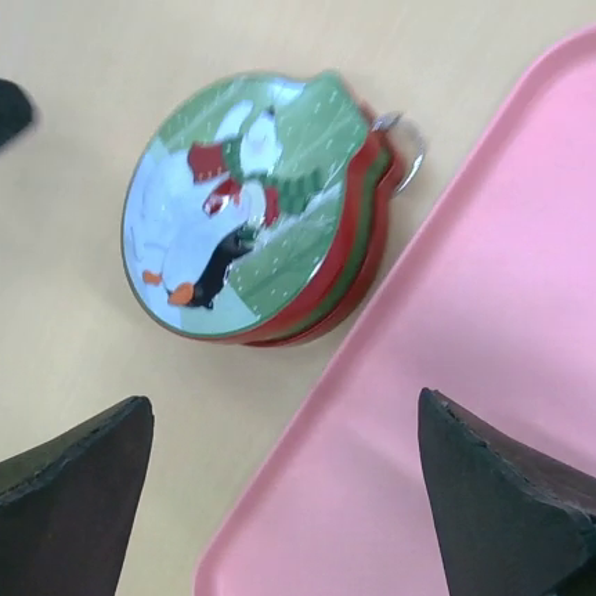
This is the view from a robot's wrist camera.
<question>With 20 cm more along my pointing direction, would I still be short of the lid @ (237, 199)? True or false?</question>
<answer>False</answer>
<question>left or right of the gripper, the pink tray @ (563, 296)?</question>
<answer>Right</answer>
<question>Looking down the gripper's axis, how far ahead of the tips is the pink tray @ (563, 296)?</question>
<answer>~5.6 cm</answer>
<question>Left or right: where is the lid @ (237, 199) relative to the jaws?</question>
<answer>Left</answer>
